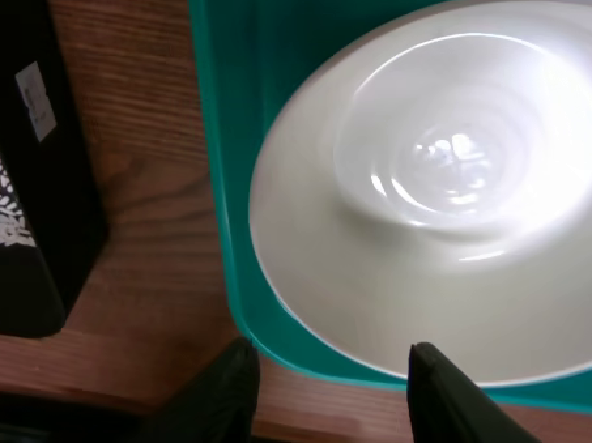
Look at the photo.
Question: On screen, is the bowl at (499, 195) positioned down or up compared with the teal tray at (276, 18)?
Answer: down

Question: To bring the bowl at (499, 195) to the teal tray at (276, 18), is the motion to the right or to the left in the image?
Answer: left

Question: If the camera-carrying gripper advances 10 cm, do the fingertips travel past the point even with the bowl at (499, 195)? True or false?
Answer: true

